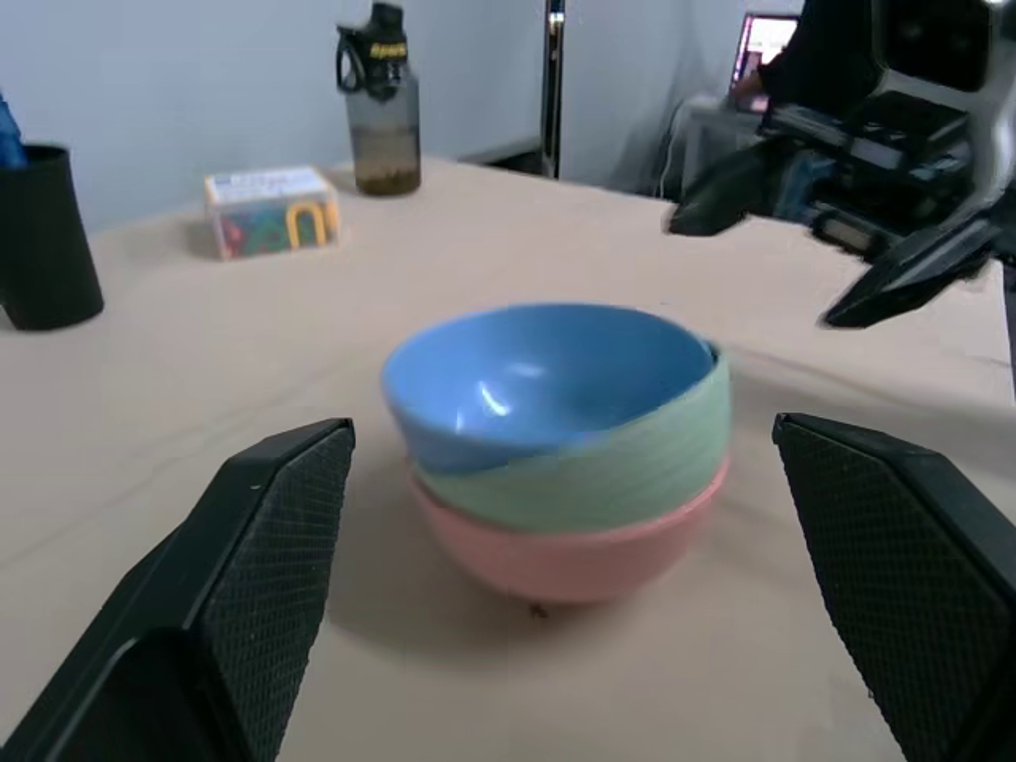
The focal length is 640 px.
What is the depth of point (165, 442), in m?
0.360
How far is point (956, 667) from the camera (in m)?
0.063
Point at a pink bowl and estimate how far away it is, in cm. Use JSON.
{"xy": [591, 567], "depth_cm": 21.1}
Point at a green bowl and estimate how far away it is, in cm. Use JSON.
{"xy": [640, 472], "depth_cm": 19.8}
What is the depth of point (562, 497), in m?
0.197
